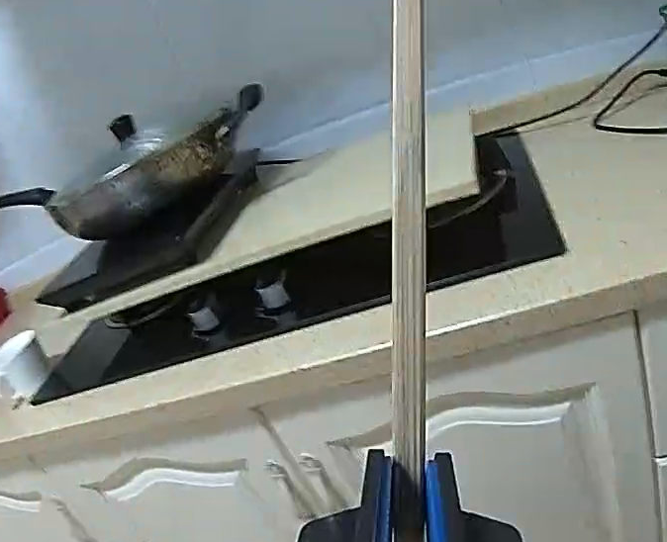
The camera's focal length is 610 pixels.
Q: Which one is more in the foreground, the spot at (626,456) or the spot at (74,348)? Tell me briefly.
A: The spot at (626,456) is nearer the lens.
Q: Depth estimate for the spot at (234,68), please. Tell me briefly.
A: Its depth is about 102.9 cm.
Q: how far is the spot at (469,431) from the spot at (606,62) in real life
Tell me briefly.
A: They're about 67.1 cm apart.
Q: Check whether the distance from the camera to the spot at (292,158) is below 60 cm.
A: Nope.
Q: Camera distance of the spot at (412,404)? Tell me briefly.
A: I'd estimate 12.0 cm.
Q: Checking: how far is the spot at (606,62) from my camera right now? Tell me briefly.
A: About 90.1 cm from the camera.
Q: distance camera the spot at (469,431)
Tell me briefly.
A: About 60.5 cm from the camera.
